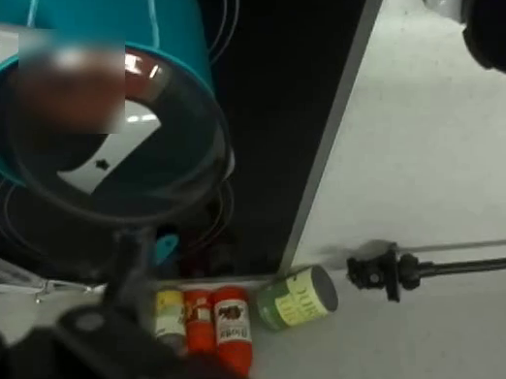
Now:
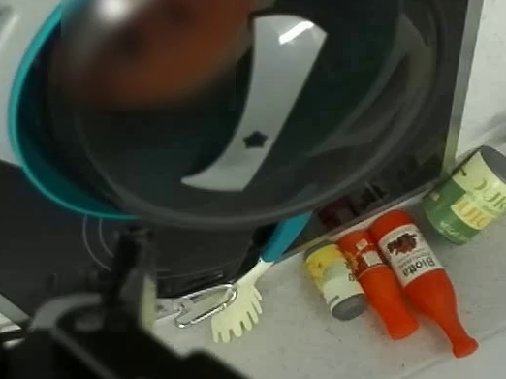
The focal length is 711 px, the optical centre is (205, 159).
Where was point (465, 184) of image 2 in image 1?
[292, 287]
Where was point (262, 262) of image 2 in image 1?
hidden
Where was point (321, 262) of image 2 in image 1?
[164, 300]
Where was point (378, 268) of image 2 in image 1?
[205, 324]
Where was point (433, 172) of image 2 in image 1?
[273, 268]
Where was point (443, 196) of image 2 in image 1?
[274, 289]
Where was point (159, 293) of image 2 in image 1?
[30, 267]
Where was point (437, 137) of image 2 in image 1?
[281, 241]
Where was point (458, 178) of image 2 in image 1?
[289, 281]
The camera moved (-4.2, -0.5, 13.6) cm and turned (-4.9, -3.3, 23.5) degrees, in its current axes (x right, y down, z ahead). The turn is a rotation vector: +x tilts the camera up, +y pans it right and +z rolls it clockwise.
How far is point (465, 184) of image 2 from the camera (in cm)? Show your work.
In image 1: (292, 287)
Lens distortion: small
Corrected for the turn = (292, 287) rotated by (4.9, 3.3, -23.5) degrees = (364, 174)
Parallax in x = 364 − 465 = -101 px
Pixels from centre = 364 − 205 = 159 px
Depth = (focal length × move right − pixels from centre × move ahead) / parallax = (711 × (-4.2) − 159 × 13.6) / (-101) = (-2986.2 − 2162.4) / (-101) = -5148.6 / (-101) = 51.0 cm
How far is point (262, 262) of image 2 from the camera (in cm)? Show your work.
In image 1: hidden, so can't triangulate
Depth ≈ 49.8 cm
